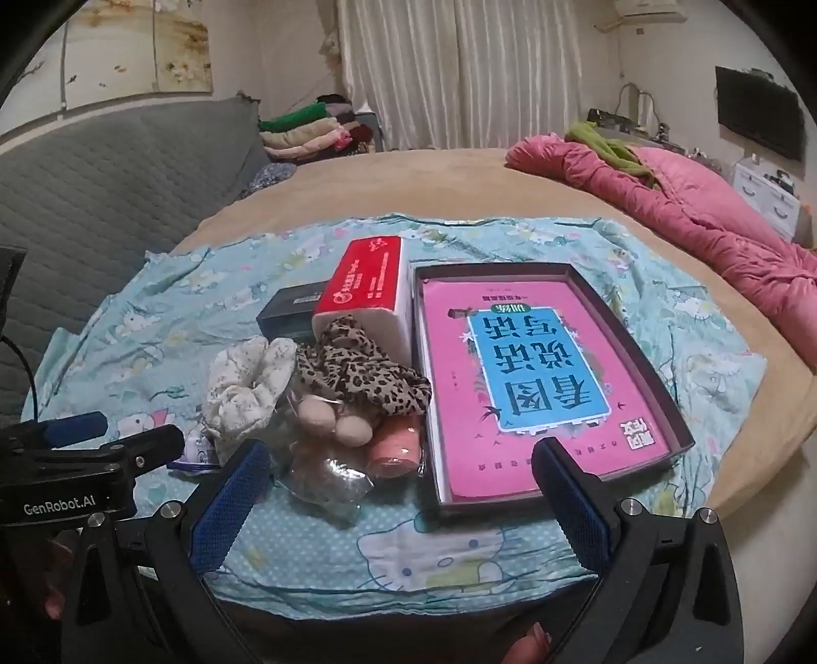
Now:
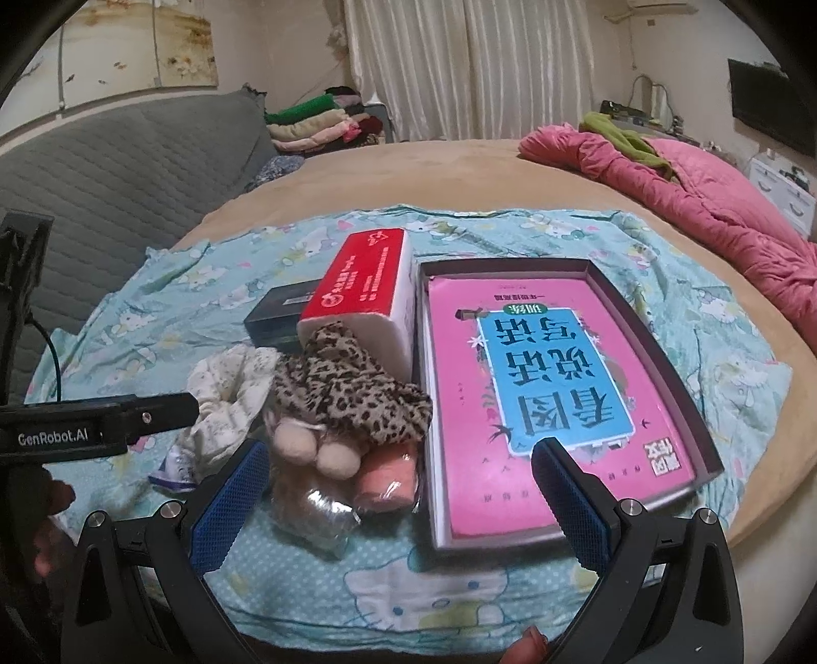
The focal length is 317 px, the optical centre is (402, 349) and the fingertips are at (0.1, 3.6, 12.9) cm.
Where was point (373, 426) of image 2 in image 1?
[384, 399]
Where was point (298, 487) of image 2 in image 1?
[318, 457]
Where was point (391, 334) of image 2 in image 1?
[395, 326]
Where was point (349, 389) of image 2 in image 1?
[362, 369]
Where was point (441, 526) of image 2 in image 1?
[443, 492]
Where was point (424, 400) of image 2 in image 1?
[424, 382]
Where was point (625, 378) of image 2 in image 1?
[601, 367]
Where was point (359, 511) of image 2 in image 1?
[371, 477]
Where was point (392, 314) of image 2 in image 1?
[396, 310]
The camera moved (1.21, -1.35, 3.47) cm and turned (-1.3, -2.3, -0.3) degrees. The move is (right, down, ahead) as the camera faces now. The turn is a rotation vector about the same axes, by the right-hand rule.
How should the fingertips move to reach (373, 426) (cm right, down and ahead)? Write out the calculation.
In image 1: (384, 399)
Lens distortion: small
Without the rotation = (384, 399) rotated by (1.3, 2.3, 0.3) degrees = (397, 392)
Parallax in y = 392 - 426 = -34 px
Pixels from centre = 392 - 349 = 43 px
Depth = (focal length · move down - pixels from centre · move ahead) / parallax = (317 · (-1.35) - 43 · 3.47) / (-34) = (-427.95 - 149.21) / (-34) = -577.16 / (-34) = 17.0 cm
Right of the camera = (x - centre x) · depth / focal length = (373 - 402) · 17.0 / 317 = -1.6 cm
Down from the camera = (y - centre y) · depth / focal length = (426 - 349) · 17.0 / 317 = 4.1 cm
Offset = (right, down, depth) - fingertips = (-1.6, 4.1, 17.0) - (0.1, 3.6, 12.9) = (-1.7, 0.5, 4.1) cm
If I closed now, would that point be between the fingertips? no
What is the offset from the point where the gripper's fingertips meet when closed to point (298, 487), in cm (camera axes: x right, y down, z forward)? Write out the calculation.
In image 1: (318, 457)
Lens distortion: too large to triangulate
Estimated depth ≈ 16.2 cm
Right of the camera ≈ -6.0 cm
Down from the camera ≈ 7.9 cm
Offset = (right, down, depth) - fingertips = (-6.0, 7.9, 16.2) - (0.1, 3.6, 12.9) = (-6.1, 4.3, 3.3) cm
If I closed now, would that point be between the fingertips? no
